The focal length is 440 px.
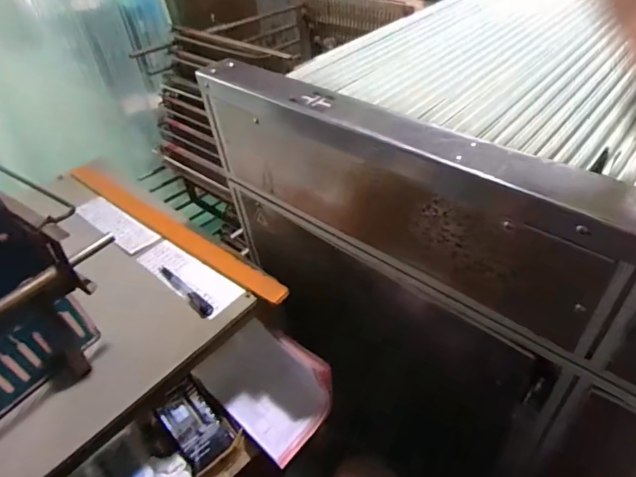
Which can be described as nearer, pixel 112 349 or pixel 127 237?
pixel 112 349

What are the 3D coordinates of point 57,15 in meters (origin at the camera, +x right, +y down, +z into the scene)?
(-0.771, -0.665, 1.371)

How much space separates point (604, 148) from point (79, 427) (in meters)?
0.648

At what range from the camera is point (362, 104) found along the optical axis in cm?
52.3

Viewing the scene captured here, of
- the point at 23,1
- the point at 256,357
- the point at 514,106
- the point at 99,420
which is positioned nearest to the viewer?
the point at 514,106

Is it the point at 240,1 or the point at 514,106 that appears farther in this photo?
the point at 240,1

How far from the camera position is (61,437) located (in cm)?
52.0

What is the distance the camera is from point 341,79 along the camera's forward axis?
22.66 inches

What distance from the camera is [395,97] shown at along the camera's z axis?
53.0 cm

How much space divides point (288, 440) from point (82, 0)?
1.475m

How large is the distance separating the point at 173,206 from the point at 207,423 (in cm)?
63.8

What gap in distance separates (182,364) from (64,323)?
0.148 m

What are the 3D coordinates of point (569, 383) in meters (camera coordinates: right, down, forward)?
(0.277, 0.160, 0.456)

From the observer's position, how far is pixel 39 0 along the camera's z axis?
1.315m

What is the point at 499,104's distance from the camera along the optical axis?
0.490 meters

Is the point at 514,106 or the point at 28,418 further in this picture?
the point at 28,418

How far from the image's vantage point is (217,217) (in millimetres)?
1313

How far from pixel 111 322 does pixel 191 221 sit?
49.6 centimetres

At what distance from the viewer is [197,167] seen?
115.0 centimetres

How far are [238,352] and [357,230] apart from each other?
405 mm

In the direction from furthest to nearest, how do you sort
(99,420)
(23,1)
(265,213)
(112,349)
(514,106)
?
(23,1), (265,213), (112,349), (99,420), (514,106)

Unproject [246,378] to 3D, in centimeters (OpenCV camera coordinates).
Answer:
(-13.3, 26.3, 83.1)

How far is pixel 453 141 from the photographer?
1.446 ft
